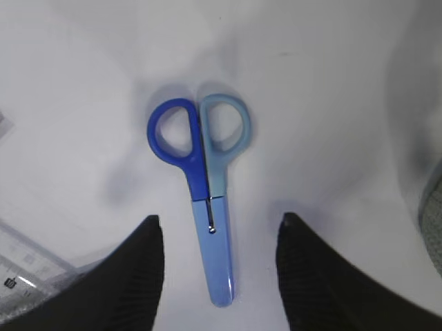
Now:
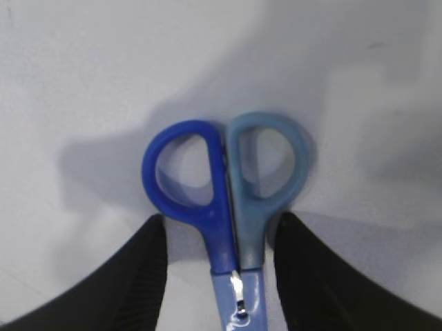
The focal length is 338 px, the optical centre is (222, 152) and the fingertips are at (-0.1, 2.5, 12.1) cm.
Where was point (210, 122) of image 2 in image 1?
[190, 101]
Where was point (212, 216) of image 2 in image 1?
[193, 160]
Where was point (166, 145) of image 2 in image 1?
[161, 115]
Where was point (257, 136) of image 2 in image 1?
[219, 111]
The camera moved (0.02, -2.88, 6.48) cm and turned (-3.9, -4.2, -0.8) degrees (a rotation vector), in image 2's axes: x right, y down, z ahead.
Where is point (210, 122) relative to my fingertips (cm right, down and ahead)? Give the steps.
In image 1: (190, 101)
Lens distortion: small
With the camera's turn undone = (190, 101) rotated by (3.9, 4.2, 0.8) degrees = (216, 77)
Parallax in y = 77 − 122 = -45 px
Pixels from centre = 77 − 152 = -75 px
Depth = (focal length × move down − pixels from centre × move ahead) ÷ parallax = (338 × (-2.88) − (-75) × 6.48) ÷ (-45) = (-973.44 − (-486)) ÷ (-45) = -487.44 ÷ (-45) = 10.8 cm
Right of the camera = (x − centre x) × depth ÷ focal length = (210 − 222) × 10.8 ÷ 338 = -0.4 cm
Down from the camera = (y − centre y) × depth ÷ focal length = (122 − 152) × 10.8 ÷ 338 = -1.0 cm
Offset = (right, down, depth) − fingertips = (-0.4, -1.0, 10.8) − (-0.1, 2.5, 12.1) = (-0.3, -3.5, -1.3) cm
Between the fingers? no
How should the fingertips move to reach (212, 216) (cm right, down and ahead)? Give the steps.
In image 1: (193, 160)
Lens distortion: small
With the camera's turn undone = (193, 160) rotated by (3.9, 4.2, 0.8) degrees = (218, 137)
Parallax in y = 137 − 216 = -79 px
Pixels from centre = 137 − 152 = -15 px
Depth = (focal length × move down − pixels from centre × move ahead) ÷ parallax = (338 × (-2.88) − (-15) × 6.48) ÷ (-79) = (-973.44 − (-97.2)) ÷ (-79) = -876.24 ÷ (-79) = 11.1 cm
Right of the camera = (x − centre x) × depth ÷ focal length = (212 − 222) × 11.1 ÷ 338 = -0.3 cm
Down from the camera = (y − centre y) × depth ÷ focal length = (216 − 152) × 11.1 ÷ 338 = 2.1 cm
Offset = (right, down, depth) − fingertips = (-0.3, 2.1, 11.1) − (-0.1, 2.5, 12.1) = (-0.2, -0.4, -1.0) cm
Between the fingers? yes
